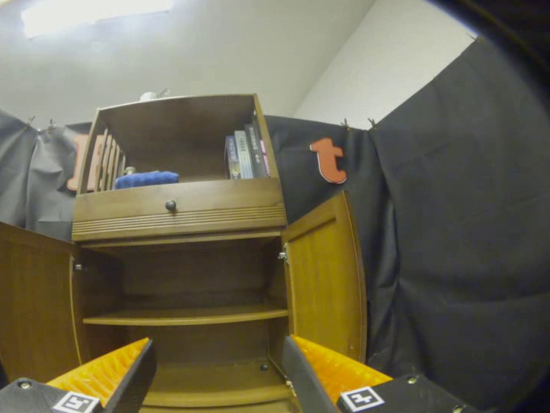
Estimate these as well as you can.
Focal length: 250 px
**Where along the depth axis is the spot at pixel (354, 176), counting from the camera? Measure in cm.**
133.6cm

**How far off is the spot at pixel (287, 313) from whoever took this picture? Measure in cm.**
58.6cm

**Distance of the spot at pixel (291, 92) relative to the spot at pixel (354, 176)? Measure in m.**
1.982m

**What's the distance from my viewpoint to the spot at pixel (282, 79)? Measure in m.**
2.507m

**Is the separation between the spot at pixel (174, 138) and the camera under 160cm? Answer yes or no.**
yes

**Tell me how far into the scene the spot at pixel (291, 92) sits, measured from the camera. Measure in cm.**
274.4cm

